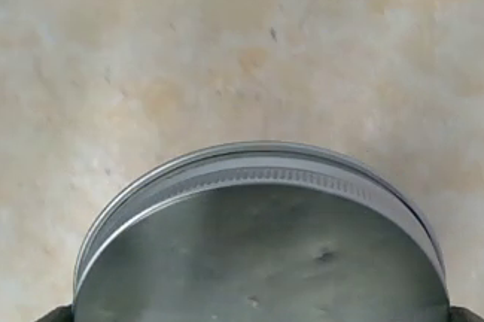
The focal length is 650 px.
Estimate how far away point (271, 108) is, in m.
0.291
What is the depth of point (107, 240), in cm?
12.4
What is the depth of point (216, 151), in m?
0.126
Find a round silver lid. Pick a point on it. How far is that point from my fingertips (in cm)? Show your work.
Where the fingertips would meet: at (266, 317), depth: about 14.9 cm
Round silver lid: at (262, 304), depth: about 13.2 cm
Ahead = object depth - fingertip depth = 13.2 - 14.9 = -1.7 cm
Right of the fingertips: about 0.0 cm
Down from the fingertips: about -0.5 cm
Straight-line distance = sqrt(ahead^2 + right^2 + down^2) = sqrt((-1.7)^2 + 0.0^2 + (-0.5)^2) = 1.8 cm
